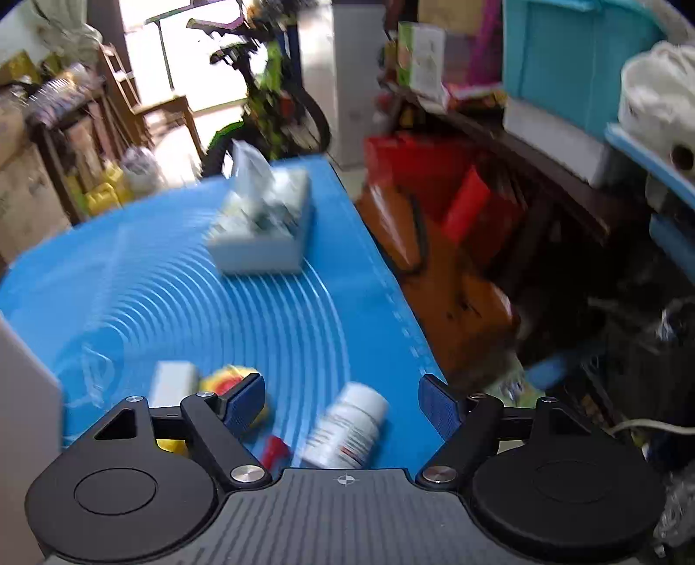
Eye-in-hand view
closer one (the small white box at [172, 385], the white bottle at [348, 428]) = white bottle
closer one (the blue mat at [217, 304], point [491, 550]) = point [491, 550]
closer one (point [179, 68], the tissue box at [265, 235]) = tissue box at [265, 235]
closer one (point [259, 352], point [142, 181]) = point [259, 352]
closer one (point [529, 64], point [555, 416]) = point [555, 416]
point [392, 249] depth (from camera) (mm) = 556
